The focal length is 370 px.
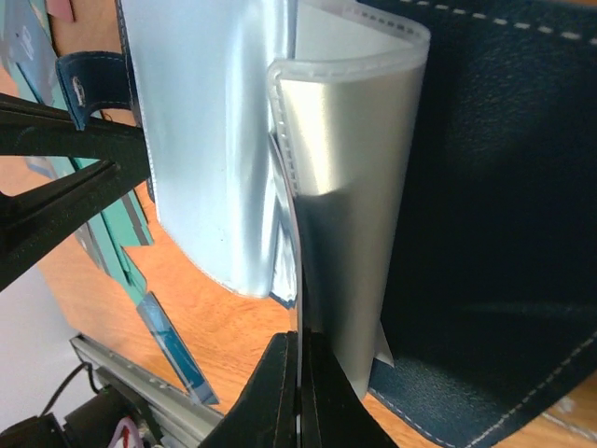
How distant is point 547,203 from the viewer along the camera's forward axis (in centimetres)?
6.3

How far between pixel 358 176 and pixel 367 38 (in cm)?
2.5

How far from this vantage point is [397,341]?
10.1 cm

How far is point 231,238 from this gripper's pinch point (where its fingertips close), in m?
0.042

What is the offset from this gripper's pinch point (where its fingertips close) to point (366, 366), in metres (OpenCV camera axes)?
(0.019, 0.006, 0.006)

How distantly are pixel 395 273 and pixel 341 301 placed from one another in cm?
1.7

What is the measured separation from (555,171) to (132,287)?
264mm

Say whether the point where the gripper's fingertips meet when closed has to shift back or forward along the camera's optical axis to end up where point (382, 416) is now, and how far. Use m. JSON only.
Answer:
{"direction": "forward", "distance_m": 0.025}

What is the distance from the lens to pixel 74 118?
115 millimetres

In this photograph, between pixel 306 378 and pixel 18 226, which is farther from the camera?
pixel 18 226

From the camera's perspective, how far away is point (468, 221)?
74mm

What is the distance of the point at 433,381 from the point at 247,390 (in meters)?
0.058

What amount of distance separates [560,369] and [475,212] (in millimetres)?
36

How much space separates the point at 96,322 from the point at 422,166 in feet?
1.513

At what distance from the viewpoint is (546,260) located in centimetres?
6.7

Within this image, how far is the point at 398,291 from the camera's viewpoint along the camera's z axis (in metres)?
0.094

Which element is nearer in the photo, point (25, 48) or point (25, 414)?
point (25, 48)

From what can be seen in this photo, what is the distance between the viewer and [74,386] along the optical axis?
70.5cm

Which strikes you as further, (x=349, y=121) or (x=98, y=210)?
(x=98, y=210)

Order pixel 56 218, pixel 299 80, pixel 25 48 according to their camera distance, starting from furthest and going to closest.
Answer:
pixel 25 48 → pixel 56 218 → pixel 299 80

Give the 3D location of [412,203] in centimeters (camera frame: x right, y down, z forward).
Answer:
(2.6, -0.4, 8.2)

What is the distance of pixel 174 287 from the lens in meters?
0.206

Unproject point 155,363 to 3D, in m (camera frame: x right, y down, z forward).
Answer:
(-0.120, 0.122, 0.312)

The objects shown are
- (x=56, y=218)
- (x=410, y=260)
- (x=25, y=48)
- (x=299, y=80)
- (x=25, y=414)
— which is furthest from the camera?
(x=25, y=414)

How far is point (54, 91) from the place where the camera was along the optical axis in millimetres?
208

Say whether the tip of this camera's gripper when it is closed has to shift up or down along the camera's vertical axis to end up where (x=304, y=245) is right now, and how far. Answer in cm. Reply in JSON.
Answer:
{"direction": "up", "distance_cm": 2.8}

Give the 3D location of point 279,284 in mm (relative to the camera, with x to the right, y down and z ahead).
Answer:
(-6, 21, 123)
